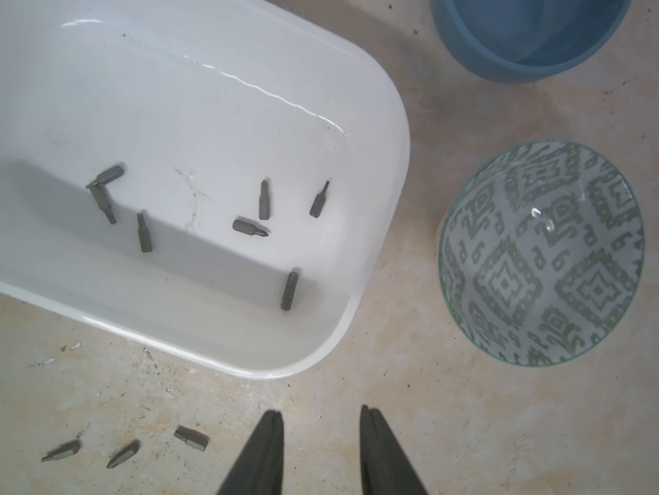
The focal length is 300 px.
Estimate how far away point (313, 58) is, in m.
0.16
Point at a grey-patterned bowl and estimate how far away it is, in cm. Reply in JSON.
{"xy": [541, 246], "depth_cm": 20.8}
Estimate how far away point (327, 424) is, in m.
0.23
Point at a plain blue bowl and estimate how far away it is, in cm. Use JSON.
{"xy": [526, 18], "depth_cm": 20.6}
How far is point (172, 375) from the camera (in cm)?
21.8
